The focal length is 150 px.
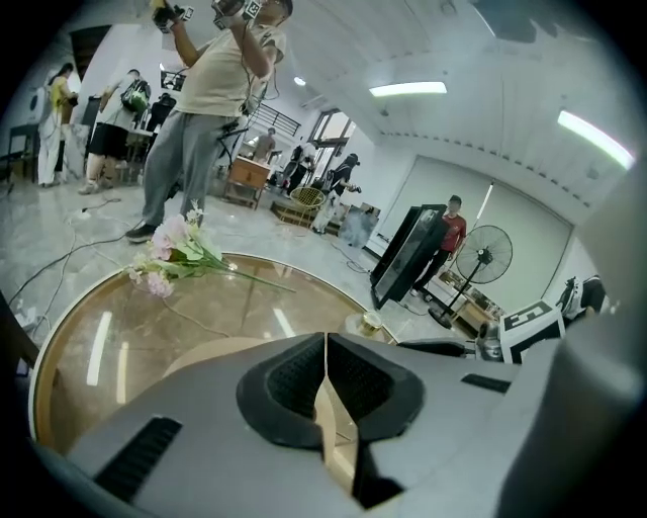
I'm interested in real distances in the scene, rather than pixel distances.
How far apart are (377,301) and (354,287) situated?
27.0cm

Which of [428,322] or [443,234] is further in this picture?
[428,322]

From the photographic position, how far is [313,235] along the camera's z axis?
2.629 m

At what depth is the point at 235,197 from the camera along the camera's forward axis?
228.1 centimetres

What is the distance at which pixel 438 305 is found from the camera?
223.7 centimetres

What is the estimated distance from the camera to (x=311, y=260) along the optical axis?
1.635m

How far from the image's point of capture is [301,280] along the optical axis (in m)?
0.417

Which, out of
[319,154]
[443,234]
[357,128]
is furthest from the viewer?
[319,154]

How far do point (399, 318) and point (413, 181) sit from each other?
9.794ft

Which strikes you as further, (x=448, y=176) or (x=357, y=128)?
(x=357, y=128)

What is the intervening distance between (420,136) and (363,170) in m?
1.599

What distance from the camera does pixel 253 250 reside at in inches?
49.79

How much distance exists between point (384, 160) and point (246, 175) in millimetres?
3112

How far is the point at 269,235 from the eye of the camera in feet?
5.739

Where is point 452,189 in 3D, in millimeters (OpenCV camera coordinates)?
(2507, -1338, 2336)

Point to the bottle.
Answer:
(371, 322)

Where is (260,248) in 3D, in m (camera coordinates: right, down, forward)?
(-0.603, -0.087, 1.365)

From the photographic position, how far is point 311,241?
88.60 inches
